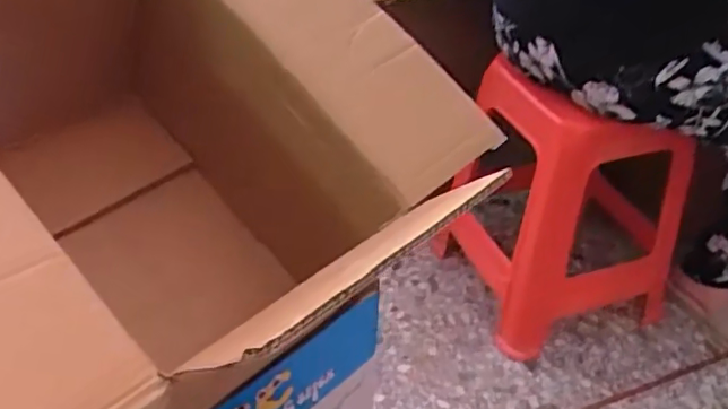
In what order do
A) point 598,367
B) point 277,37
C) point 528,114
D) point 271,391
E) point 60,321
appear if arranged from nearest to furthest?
point 60,321
point 271,391
point 277,37
point 528,114
point 598,367

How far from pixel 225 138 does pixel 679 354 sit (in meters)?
1.02

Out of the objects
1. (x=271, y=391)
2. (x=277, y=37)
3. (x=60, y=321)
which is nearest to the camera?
(x=60, y=321)

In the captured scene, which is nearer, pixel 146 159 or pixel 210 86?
pixel 210 86

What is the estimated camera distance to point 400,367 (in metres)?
1.32

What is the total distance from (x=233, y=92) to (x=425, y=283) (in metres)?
0.89

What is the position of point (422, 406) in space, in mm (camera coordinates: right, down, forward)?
(103, 356, 1235)

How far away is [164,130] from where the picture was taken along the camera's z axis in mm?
831

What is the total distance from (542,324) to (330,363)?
2.167ft

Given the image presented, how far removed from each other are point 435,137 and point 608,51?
13.39 inches

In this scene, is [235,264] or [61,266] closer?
[61,266]

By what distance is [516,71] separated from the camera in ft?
4.01

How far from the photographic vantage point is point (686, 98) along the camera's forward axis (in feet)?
3.36

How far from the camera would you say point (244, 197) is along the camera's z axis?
862mm

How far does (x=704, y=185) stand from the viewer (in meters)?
1.27

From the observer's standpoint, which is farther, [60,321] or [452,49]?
[452,49]

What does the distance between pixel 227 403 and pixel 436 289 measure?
886 mm

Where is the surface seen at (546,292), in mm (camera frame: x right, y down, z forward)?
(335, 161, 1285)

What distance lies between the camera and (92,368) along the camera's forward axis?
1.482 ft

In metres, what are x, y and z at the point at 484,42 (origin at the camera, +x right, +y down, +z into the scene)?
(0.243, -0.328, 1.414)

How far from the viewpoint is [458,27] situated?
135.2 cm

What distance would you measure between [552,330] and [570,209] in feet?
0.91

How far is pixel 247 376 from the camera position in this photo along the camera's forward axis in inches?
25.63
